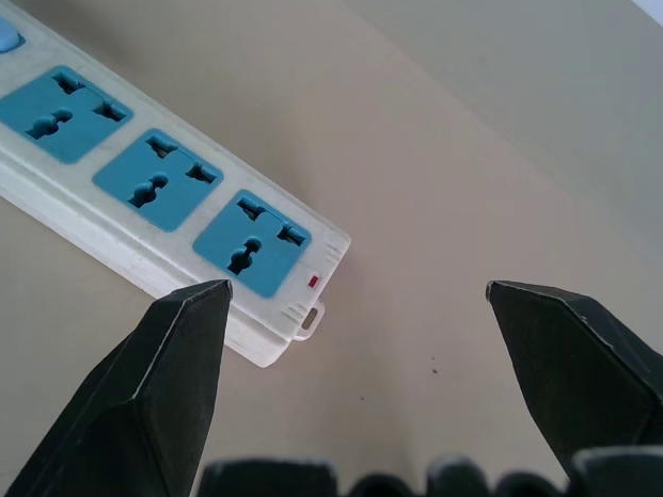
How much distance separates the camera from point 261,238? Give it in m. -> 0.167
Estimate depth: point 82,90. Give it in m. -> 0.168
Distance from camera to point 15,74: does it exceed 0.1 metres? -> Yes.
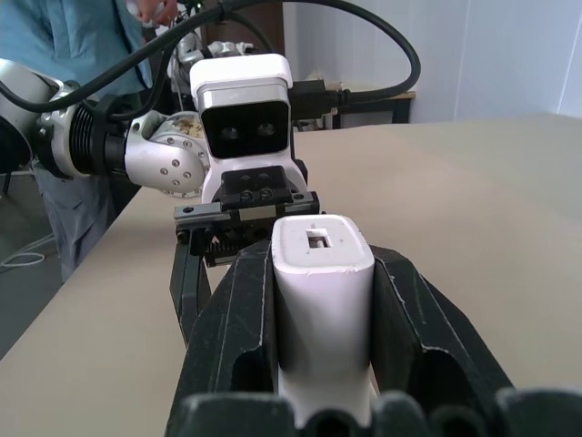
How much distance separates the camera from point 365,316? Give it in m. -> 0.077
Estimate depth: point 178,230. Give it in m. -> 0.184
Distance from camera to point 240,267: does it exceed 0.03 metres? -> Yes.
